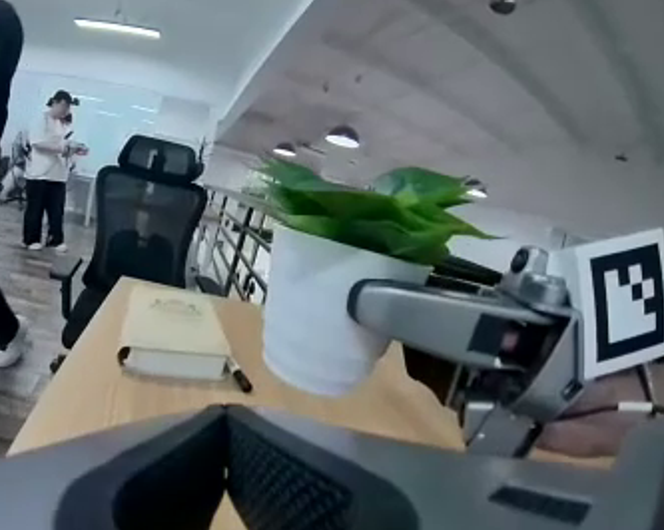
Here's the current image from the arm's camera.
**Question:** If I'm looking through this camera, how far away is the spot at (230, 36) (m)? Answer in a sentence.
**Answer:** It's 4.06 m away.

**Question:** How far is the spot at (316, 162) away from the spot at (94, 335) (m)? Tell me briefly.
**Answer:** approx 7.54 m

**Question:** Which is the more faraway one, the spot at (322, 271) or the spot at (130, 212)? Answer in a sentence.
**Answer:** My answer is the spot at (130, 212).

**Question:** What distance separates the spot at (94, 335) from the camera (m)? Tell me briefly.
**Answer:** Estimated at 0.35 m.

**Question:** How far back from the lens is the spot at (332, 84) (m)? Answer in a sentence.
**Answer:** The camera is 5.22 m from the spot at (332, 84).

**Question:** In this image, which is closer: the spot at (397, 30) or the spot at (316, 162)? Tell me briefly.
**Answer:** The spot at (397, 30), by the look of it.

**Question:** What is the true 3D distance from the spot at (230, 36) to the spot at (130, 212) (m)? Tell me briefly.
**Answer:** Looks like 4.71 m.

